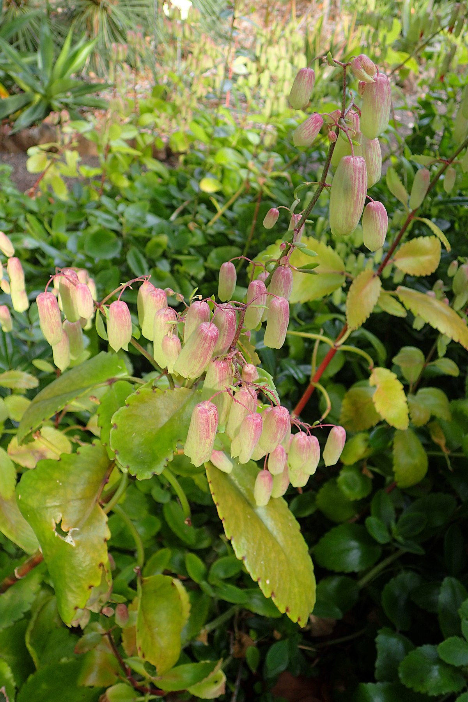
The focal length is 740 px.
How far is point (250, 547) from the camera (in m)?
0.344
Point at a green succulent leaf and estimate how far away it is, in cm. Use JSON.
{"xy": [265, 540], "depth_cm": 35.5}
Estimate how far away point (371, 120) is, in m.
0.299
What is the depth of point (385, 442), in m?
0.532
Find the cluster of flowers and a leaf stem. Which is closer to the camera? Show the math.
Cluster of flowers: at (209, 364), depth ~ 31.5 cm
Leaf stem: at (133, 534), depth ~ 40.8 cm
Depths: 31.5 < 40.8
Answer: cluster of flowers
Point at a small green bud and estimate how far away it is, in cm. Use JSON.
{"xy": [334, 445], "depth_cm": 35.9}
